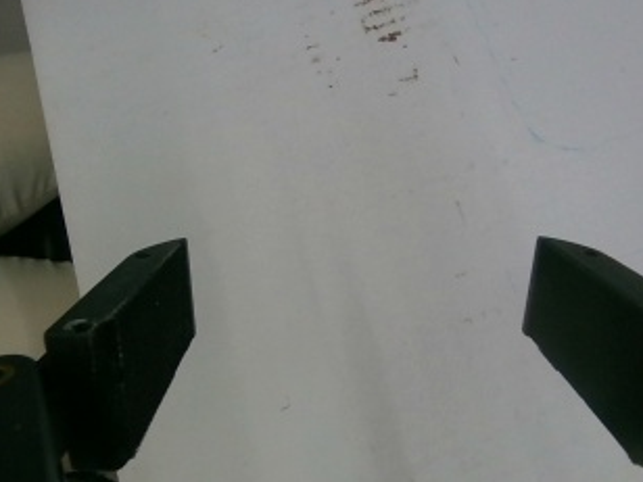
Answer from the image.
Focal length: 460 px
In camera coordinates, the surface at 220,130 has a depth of 29.3 cm.
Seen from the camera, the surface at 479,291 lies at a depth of 27.1 cm.
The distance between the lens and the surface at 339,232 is 27.8 cm.
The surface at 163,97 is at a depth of 29.8 cm.
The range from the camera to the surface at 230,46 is 30.8 cm.
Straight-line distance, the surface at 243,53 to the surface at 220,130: 5.9 cm.
